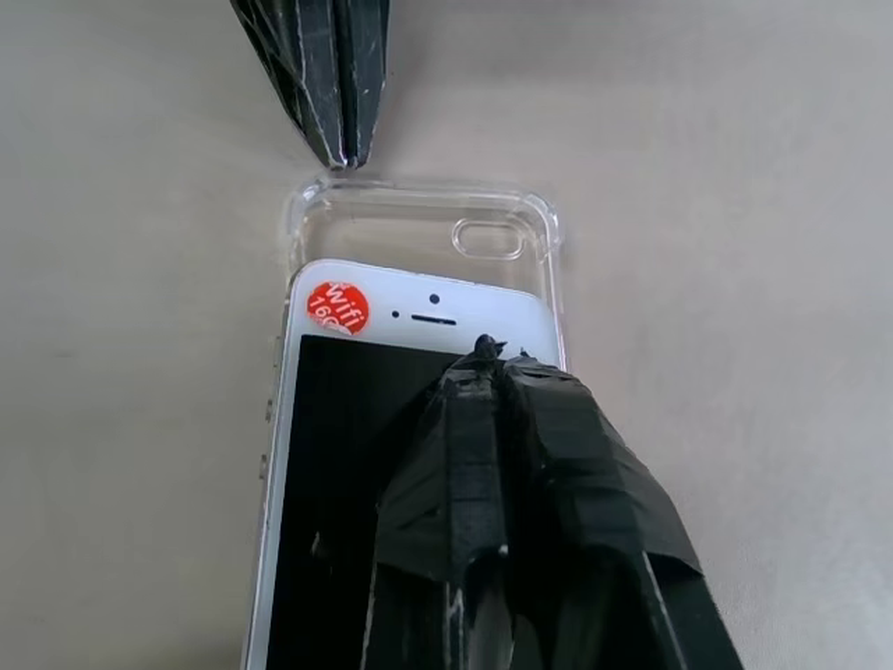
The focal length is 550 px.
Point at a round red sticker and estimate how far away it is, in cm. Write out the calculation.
Position in the image: (338, 306)
Edge pixels: (308, 296), (368, 314)
Apparent span = sqrt((368 - 308)^2 + (314 - 296)^2) = 63 px
Physical span ≈ 1.1 cm
Depth = focal length * physical span / apparent span = 550 * 1.1 / 63 = 9.6 cm
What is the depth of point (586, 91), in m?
0.130
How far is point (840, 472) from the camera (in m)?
0.120
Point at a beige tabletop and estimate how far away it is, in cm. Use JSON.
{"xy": [726, 210], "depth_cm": 12.9}
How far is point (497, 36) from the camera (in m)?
0.131
